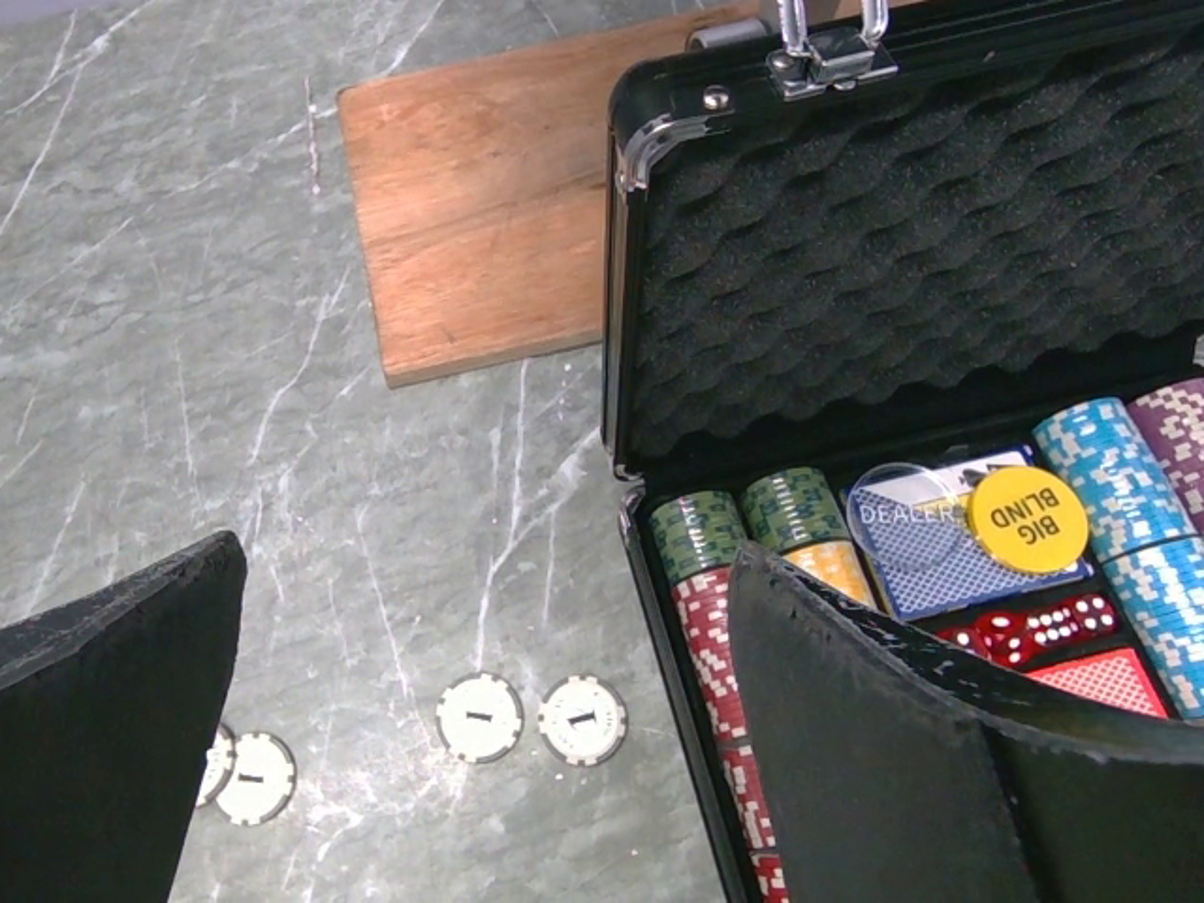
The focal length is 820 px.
- For a 3 in opening, is the round white poker chip at <478, 704> narrow enough?
a. Yes
b. No
- a.
- Does the yellow disc at <1028, 518> have a width larger than 1 in?
a. No
b. Yes
- b.
